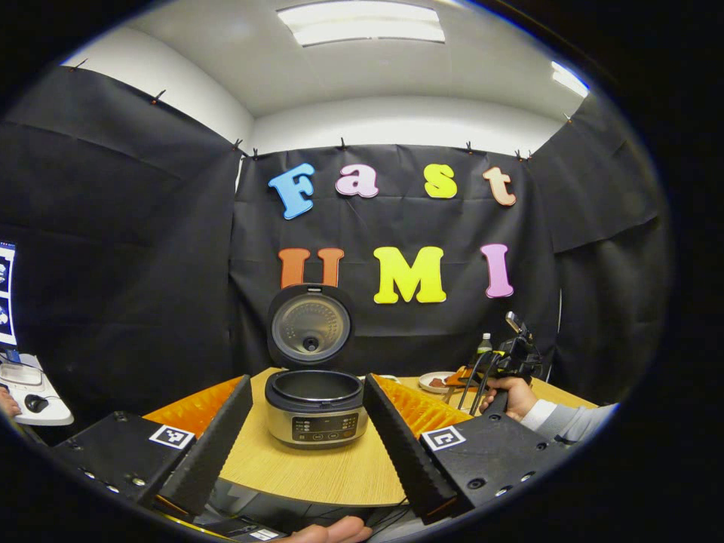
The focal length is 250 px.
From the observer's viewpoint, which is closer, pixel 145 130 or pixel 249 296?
pixel 145 130

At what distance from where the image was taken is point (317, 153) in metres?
1.199

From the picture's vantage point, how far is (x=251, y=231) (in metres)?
1.101

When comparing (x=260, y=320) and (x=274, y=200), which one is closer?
(x=260, y=320)

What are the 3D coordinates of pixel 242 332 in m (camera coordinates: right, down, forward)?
(-0.572, 0.340, 1.032)

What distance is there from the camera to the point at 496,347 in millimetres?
1009

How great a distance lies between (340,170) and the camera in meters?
1.189

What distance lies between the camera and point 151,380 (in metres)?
0.567

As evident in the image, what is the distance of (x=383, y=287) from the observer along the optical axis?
1.102m

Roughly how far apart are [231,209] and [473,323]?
1.372m

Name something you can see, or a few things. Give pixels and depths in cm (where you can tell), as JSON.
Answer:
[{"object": "wooden tabletop", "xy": [319, 471]}, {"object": "rice cooker", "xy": [316, 407], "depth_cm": 36.7}]

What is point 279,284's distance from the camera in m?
1.078

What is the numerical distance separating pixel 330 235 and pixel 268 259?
327 millimetres

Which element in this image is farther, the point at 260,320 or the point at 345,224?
the point at 345,224

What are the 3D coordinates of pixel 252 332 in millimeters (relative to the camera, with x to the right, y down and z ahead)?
(-519, 335, 1035)

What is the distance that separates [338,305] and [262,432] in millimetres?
406

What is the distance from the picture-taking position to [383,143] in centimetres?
123.1

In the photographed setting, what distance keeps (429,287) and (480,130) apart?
1.711 m
